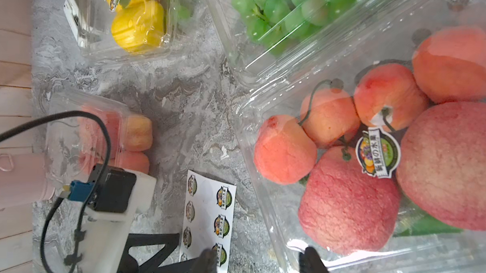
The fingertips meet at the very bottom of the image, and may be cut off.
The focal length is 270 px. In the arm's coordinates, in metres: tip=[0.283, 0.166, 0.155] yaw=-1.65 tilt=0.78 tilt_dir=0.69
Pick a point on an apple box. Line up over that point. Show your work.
Apple box: pixel (432, 145)
Going straight down, the gripper lands at: (339, 208)
Gap right in the image ≈ 0.049 m
Gap up in the image ≈ 0.038 m
Image right, in the arm's axes = (cos(yaw), sin(yaw)) = (cos(-1.65), sin(-1.65)) = (-0.079, -0.997)
Image up, in the arm's axes = (-sin(yaw), cos(yaw)) = (0.997, -0.079)
Move = gap right × image right + gap up × image up = 0.049 × (-0.079, -0.997) + 0.038 × (0.997, -0.079) = (0.034, -0.052) m
New position = tip + move = (0.283, 0.166) + (0.034, -0.052) = (0.317, 0.114) m
Distance to move = √(0.034² + (-0.052)²) = 0.062 m
Lined up before the move (within 0.02 m)? 0.062 ≥ 0.02, so no
